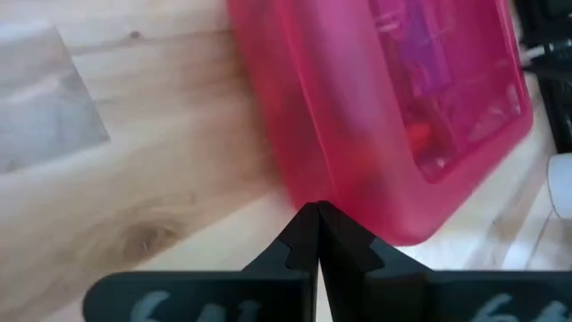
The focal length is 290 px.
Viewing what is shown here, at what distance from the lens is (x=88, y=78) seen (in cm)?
10.4

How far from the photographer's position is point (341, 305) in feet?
0.242

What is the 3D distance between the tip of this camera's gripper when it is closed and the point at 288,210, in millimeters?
39

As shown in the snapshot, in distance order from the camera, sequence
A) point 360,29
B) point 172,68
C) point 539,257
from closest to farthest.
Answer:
point 360,29 < point 172,68 < point 539,257

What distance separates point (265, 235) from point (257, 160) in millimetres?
36

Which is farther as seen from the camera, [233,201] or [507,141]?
[507,141]

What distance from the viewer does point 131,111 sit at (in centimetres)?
11.1

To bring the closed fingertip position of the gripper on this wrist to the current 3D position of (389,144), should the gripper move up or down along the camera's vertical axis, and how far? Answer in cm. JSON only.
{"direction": "up", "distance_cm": 2.6}

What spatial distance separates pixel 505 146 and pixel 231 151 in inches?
6.34

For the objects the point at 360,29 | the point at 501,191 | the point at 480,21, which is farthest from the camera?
the point at 501,191

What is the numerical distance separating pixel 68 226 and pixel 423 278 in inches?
4.25

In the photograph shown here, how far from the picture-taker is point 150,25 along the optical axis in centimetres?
11.9

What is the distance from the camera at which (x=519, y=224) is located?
0.327 meters

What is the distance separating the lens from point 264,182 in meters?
0.141

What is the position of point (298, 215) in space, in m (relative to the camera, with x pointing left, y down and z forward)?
(-0.003, 0.016, 0.092)

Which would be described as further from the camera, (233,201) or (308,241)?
(233,201)

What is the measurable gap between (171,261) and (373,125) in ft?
0.301

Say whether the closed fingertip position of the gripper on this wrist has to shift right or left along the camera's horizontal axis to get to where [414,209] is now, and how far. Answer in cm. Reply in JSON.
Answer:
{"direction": "right", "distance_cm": 3.7}

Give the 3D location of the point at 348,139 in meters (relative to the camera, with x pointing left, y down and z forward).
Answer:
(-0.021, -0.009, 0.102)

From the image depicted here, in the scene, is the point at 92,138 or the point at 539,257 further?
the point at 539,257

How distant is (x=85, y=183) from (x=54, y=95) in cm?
3.2

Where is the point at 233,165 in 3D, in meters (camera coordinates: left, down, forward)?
(0.025, 0.001, 0.133)

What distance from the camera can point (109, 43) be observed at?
110 millimetres

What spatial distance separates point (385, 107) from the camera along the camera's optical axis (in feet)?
0.338

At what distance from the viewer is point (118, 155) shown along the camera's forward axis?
0.349 ft

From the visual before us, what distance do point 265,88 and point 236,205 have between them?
0.053m

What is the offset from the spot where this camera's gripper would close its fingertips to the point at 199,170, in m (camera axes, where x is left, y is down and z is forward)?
(0.048, -0.016, 0.014)
